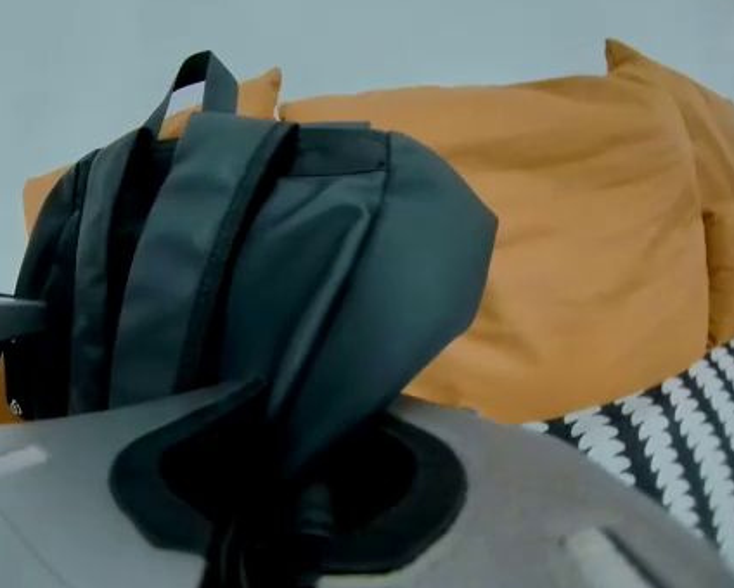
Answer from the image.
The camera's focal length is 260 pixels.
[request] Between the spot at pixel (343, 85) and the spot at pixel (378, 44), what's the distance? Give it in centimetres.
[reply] 8.7
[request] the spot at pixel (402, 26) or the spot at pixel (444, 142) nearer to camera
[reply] spot at pixel (444, 142)
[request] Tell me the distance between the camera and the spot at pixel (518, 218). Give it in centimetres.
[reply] 20.9
